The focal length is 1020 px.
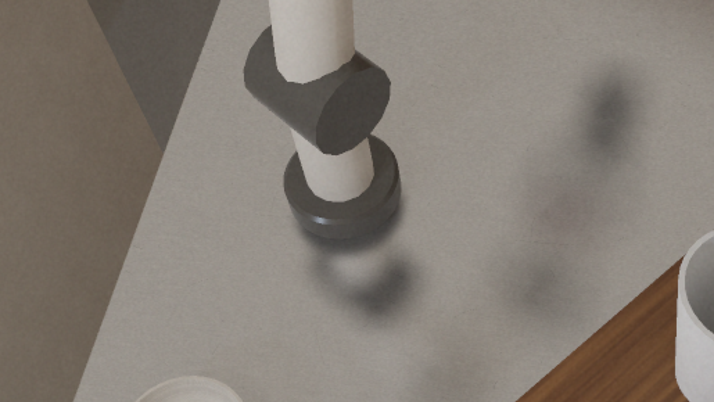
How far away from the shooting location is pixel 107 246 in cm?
173.5

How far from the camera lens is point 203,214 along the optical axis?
1100 mm

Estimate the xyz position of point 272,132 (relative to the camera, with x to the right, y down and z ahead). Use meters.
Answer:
(-0.093, -0.076, 1.150)

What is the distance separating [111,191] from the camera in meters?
1.73

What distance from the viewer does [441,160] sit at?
109.8 cm

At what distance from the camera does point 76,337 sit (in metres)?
1.66

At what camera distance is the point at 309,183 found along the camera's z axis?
1.04 metres

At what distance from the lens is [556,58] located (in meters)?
1.16

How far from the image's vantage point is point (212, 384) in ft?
3.10

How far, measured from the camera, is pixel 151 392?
94.6cm
